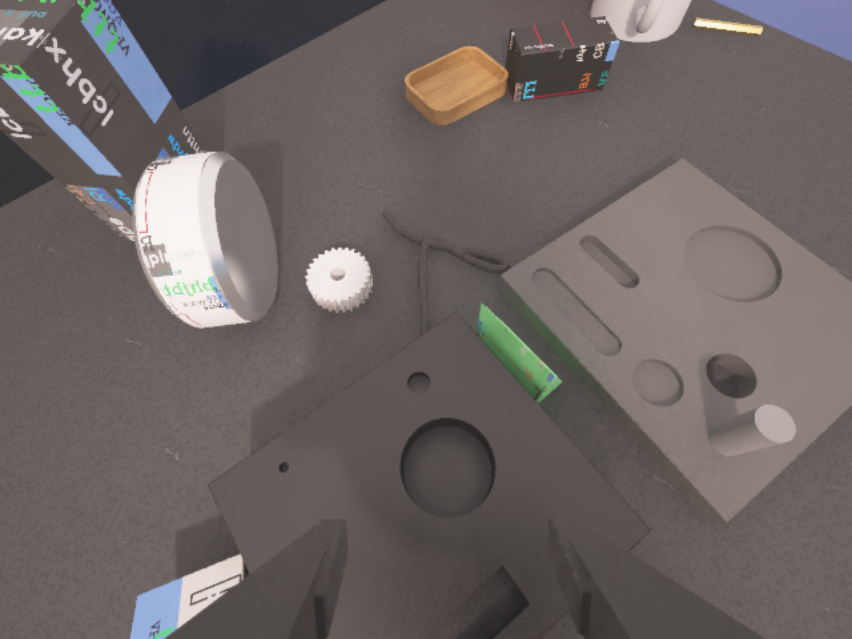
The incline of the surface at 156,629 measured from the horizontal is 23°.
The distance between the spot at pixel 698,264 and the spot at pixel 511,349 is 13.3 cm.
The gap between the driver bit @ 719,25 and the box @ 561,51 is 9.8 cm.
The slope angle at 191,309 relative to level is 82°.
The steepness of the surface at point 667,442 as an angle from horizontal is 1°.
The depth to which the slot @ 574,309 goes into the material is 0.3 cm.
